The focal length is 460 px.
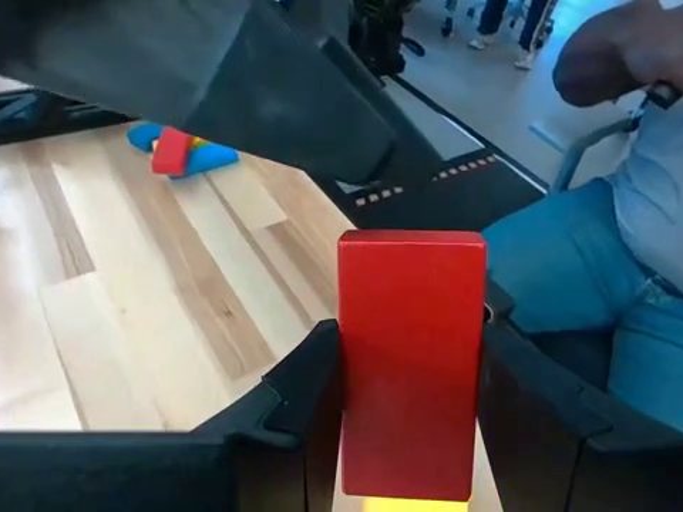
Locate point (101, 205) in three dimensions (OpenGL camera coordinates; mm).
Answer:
(-226, 48, -446)

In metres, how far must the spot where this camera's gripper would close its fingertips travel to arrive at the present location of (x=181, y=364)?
0.276

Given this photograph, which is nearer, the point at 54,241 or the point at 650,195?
the point at 54,241

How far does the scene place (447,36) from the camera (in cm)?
291.8

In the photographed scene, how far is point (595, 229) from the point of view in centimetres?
74.6

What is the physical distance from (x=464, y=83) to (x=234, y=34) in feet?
8.786

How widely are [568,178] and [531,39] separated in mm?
2447

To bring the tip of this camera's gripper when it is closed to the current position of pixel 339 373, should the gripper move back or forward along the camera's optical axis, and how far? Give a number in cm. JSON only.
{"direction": "back", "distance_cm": 2.4}

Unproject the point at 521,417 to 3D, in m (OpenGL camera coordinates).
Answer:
(0.028, -0.025, -0.070)

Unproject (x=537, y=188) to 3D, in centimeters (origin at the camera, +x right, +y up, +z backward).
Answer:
(81.8, 28.2, -188.7)

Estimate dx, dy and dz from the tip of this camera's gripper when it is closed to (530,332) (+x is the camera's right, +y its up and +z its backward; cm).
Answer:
(31.2, -11.2, -67.2)

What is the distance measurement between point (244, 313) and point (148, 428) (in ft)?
0.359

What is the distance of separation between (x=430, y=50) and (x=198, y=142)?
259.9 centimetres

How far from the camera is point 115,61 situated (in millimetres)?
91

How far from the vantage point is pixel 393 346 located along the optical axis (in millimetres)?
95

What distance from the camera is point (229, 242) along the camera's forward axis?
17.06 inches

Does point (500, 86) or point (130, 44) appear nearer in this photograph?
point (130, 44)

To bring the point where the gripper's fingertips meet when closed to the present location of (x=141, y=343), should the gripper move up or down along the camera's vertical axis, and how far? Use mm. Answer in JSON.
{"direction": "down", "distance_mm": 46}

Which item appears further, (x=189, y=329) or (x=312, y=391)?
(x=189, y=329)

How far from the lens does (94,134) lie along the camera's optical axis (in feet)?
1.698

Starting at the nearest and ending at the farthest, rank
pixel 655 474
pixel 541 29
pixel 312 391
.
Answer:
pixel 655 474 → pixel 312 391 → pixel 541 29

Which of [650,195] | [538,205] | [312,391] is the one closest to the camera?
[312,391]

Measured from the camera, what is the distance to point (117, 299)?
0.376m

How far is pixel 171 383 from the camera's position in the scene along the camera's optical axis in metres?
0.333

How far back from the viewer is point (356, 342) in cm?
9.5

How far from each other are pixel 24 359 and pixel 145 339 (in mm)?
79

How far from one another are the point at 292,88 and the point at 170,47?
0.083 feet
